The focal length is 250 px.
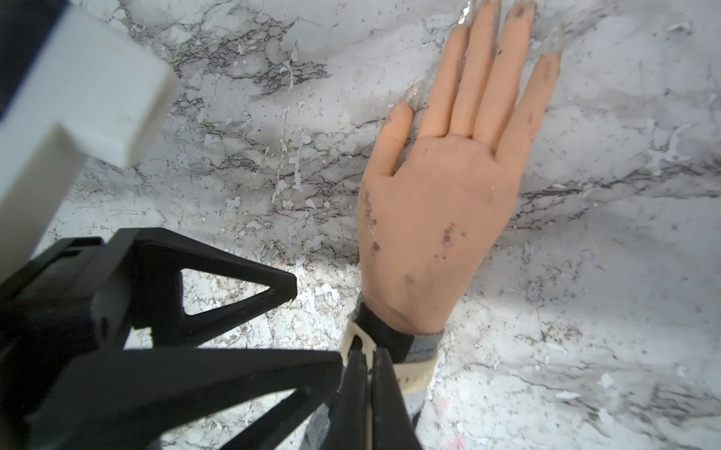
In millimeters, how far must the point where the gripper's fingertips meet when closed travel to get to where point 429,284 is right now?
58

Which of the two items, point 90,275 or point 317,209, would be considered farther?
point 317,209

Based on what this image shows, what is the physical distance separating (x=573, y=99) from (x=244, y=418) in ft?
1.047

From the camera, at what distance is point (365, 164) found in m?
0.185

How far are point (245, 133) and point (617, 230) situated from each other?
26.7cm

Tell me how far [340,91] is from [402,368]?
18.0cm

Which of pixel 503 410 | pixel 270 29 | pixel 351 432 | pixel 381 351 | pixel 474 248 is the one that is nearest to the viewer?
pixel 351 432

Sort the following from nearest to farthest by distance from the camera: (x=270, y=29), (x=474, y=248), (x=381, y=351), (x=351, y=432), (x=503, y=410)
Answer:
1. (x=351, y=432)
2. (x=381, y=351)
3. (x=474, y=248)
4. (x=503, y=410)
5. (x=270, y=29)

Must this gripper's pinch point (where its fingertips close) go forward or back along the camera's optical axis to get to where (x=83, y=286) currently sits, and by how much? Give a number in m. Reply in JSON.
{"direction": "back", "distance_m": 0.022}

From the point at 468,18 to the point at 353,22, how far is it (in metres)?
0.084

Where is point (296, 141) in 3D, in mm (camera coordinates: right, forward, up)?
(-52, 201, 61)

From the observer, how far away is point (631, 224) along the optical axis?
14.3 cm

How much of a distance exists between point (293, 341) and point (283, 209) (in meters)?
0.096

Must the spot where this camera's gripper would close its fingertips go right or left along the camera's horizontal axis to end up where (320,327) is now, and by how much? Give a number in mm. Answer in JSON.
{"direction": "left", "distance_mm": 32}

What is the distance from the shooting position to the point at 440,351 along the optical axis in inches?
6.58

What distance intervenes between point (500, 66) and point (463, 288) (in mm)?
118

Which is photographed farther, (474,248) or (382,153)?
(382,153)

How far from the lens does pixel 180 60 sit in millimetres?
238

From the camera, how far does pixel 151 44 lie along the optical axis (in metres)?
0.249

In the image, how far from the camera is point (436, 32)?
0.578ft

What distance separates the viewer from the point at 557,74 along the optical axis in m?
0.143

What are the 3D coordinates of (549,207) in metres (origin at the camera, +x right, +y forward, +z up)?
(0.115, 0.154, 0.009)

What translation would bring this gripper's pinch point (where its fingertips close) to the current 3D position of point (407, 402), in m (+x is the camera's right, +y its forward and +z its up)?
(0.024, 0.041, -0.040)

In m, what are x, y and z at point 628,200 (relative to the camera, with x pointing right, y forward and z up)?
(0.153, 0.144, 0.012)

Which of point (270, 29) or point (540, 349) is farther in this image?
point (270, 29)

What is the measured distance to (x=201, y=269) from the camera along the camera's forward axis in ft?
0.383

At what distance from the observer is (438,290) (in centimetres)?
13.6
